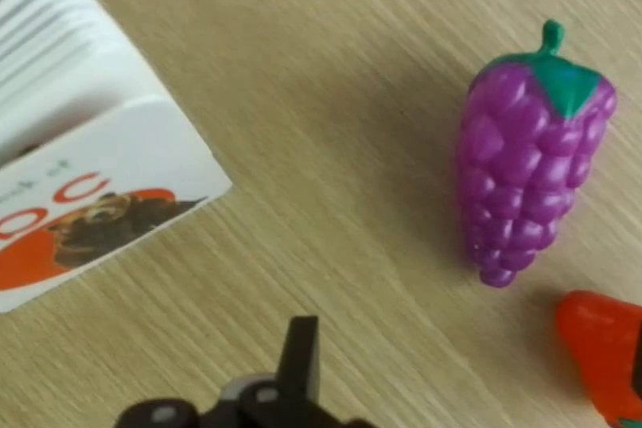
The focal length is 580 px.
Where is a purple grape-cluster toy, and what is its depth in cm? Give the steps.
Pixel: (539, 108)
Edge pixels: (475, 263), (559, 57)
Size in pixels = sqrt((559 - 475)^2 + (263 - 57)^2) = 222 px
Physical size ≈ 7.0 cm
Depth = focal length * physical size / size in pixels = 580 * 7.0 / 222 = 18.3 cm
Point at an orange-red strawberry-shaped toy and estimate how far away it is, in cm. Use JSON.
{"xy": [599, 319], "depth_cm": 20.1}
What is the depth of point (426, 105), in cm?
21.8
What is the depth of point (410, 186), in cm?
21.7
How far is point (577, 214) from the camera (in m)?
0.22
